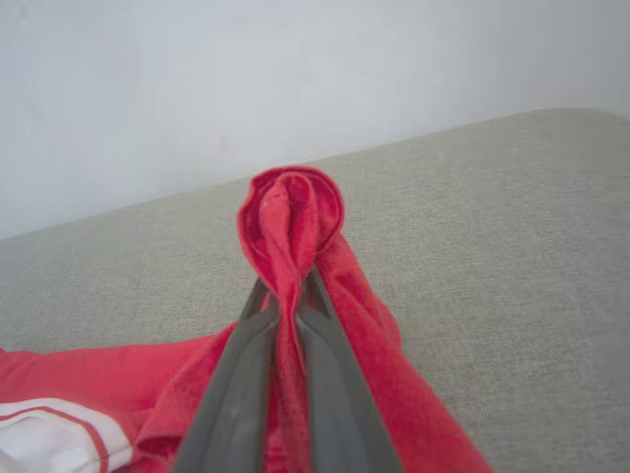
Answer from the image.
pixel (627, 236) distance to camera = 20.7 centimetres
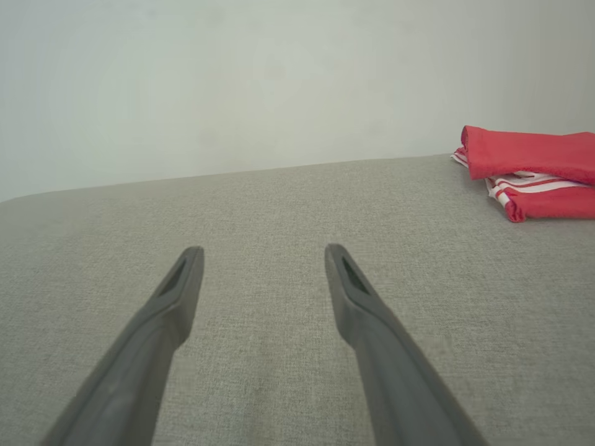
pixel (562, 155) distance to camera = 30.1 centimetres
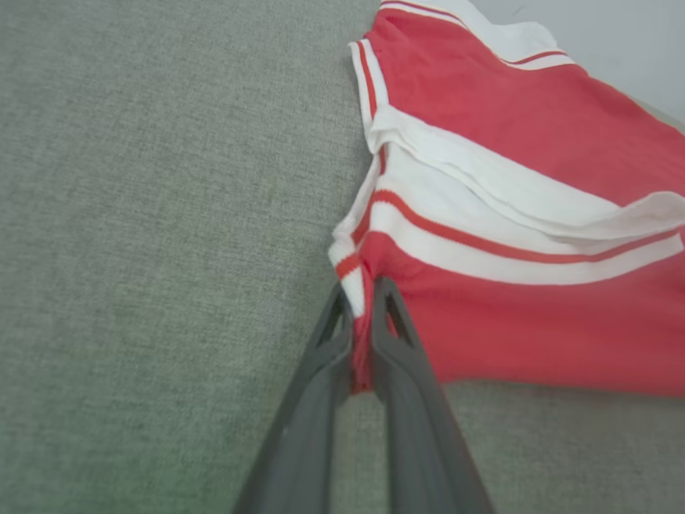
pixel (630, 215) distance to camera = 16.0 centimetres
